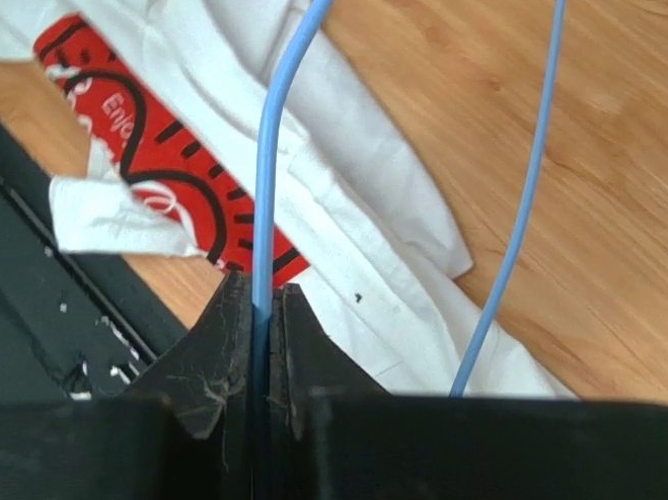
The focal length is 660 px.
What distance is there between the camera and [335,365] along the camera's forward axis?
3.76 inches

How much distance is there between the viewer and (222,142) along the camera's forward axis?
1.356 ft

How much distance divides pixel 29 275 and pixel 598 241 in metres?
0.398

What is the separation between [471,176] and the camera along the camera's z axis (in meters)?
0.429

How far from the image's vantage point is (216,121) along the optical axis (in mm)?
412

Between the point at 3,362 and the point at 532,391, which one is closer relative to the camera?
the point at 532,391

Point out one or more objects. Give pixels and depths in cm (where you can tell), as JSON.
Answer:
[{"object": "wire", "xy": [300, 43]}, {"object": "shirt", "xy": [209, 28], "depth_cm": 40.1}]

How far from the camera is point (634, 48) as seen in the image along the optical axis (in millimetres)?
417

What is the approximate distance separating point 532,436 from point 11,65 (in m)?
0.559

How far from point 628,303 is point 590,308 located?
0.022 meters

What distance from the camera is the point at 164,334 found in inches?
18.79

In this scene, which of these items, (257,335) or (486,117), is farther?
(486,117)

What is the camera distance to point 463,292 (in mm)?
424

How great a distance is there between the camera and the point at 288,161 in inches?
15.71

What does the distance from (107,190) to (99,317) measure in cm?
10.1

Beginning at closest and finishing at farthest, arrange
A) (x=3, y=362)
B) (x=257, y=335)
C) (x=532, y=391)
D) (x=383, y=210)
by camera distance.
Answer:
(x=257, y=335)
(x=532, y=391)
(x=383, y=210)
(x=3, y=362)

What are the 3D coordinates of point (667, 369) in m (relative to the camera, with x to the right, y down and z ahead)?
(0.192, 0.069, 0.402)

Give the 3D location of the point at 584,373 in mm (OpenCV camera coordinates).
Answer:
(148, 74, 409)
